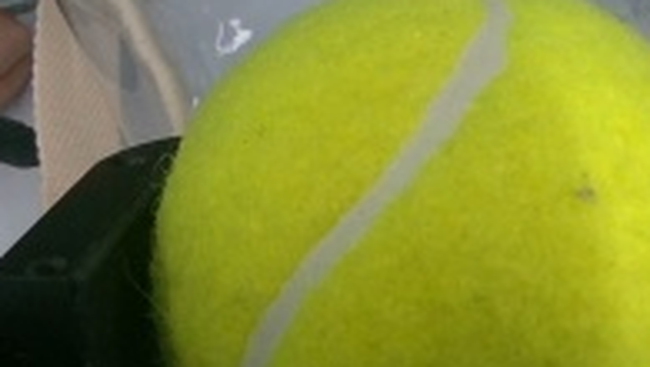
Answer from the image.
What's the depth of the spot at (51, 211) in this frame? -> About 86 mm
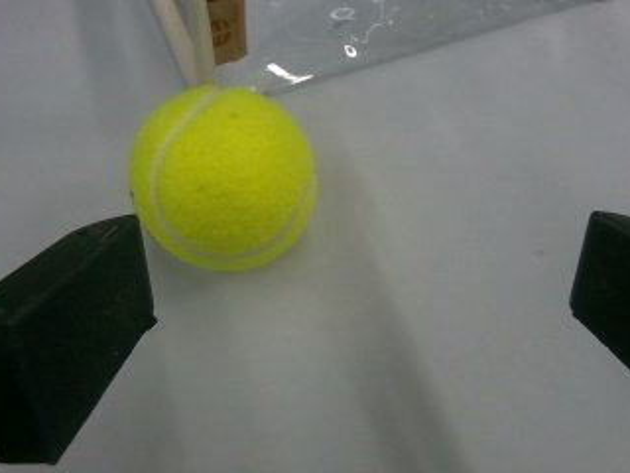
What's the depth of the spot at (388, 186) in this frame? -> About 198 mm
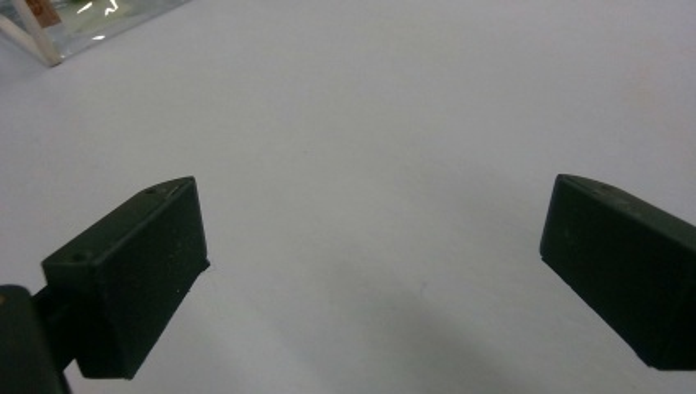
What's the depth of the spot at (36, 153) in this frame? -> About 232 mm
